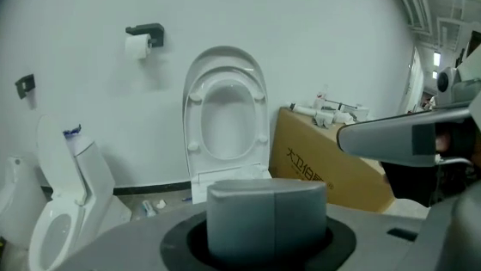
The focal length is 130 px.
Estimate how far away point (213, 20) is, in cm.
53.6
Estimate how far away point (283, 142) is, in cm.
89.4
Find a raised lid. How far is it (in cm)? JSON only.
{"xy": [227, 107], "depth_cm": 55.9}
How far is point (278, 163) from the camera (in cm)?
98.5
